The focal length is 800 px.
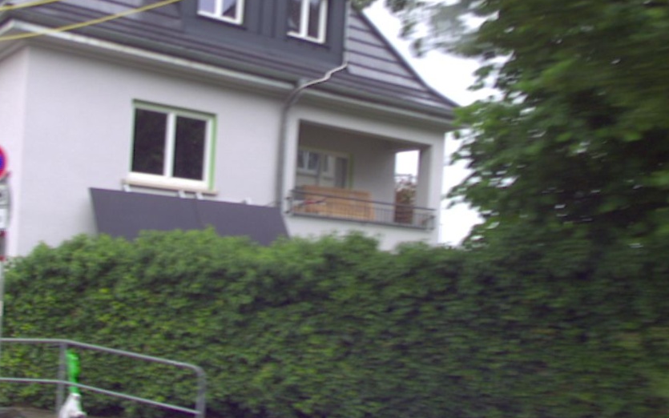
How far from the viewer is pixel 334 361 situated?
9788 mm

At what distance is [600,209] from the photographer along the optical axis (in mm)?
10016

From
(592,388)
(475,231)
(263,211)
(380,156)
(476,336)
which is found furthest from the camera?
(380,156)

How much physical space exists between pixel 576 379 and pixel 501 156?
253 cm

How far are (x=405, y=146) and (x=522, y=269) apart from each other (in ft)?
30.9

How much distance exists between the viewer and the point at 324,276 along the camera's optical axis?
389 inches

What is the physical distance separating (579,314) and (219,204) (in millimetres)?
6858

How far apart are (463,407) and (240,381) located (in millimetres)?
2829

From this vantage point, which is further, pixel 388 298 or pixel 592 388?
pixel 388 298

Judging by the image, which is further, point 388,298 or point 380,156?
point 380,156

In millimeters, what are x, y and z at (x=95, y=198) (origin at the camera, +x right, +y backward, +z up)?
(-3791, -12429, 158)

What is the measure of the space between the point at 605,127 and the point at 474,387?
122 inches

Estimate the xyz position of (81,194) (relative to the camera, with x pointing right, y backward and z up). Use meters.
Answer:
(-4.05, -12.53, 0.24)

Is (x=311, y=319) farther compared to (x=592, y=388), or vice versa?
(x=311, y=319)

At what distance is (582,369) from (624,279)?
1.05 meters

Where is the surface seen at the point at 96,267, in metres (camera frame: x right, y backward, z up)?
(-3.22, -10.56, -0.76)

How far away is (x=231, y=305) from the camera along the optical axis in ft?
33.5

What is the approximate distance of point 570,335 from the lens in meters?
9.06

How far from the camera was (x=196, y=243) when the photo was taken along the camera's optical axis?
10.5 m

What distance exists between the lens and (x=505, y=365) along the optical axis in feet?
30.3

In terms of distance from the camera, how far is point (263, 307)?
10166 mm

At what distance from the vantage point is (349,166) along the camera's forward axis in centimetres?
1827

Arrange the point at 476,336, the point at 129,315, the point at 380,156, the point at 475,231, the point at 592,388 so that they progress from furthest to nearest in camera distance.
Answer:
the point at 380,156, the point at 475,231, the point at 129,315, the point at 476,336, the point at 592,388
